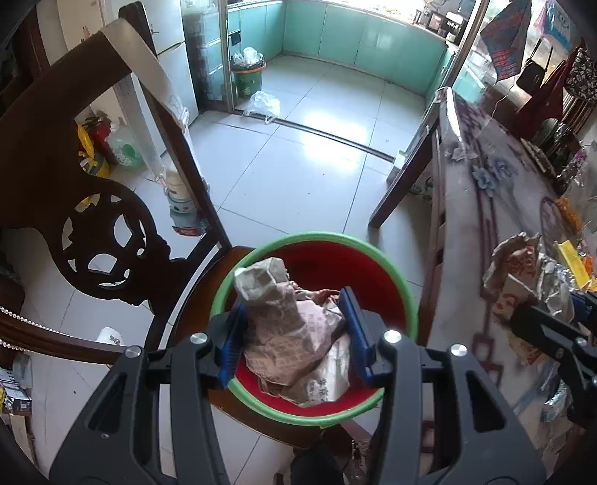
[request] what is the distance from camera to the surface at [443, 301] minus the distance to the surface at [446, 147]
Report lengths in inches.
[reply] -5.1 inches.
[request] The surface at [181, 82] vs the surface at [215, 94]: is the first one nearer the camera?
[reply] Yes.
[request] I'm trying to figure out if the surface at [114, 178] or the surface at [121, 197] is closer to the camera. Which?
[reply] The surface at [121, 197].
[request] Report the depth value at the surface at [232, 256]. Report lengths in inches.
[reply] 21.8 inches.
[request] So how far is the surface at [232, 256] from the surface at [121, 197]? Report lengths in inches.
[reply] 13.2 inches.
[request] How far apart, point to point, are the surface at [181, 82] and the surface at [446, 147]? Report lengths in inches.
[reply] 56.6 inches.
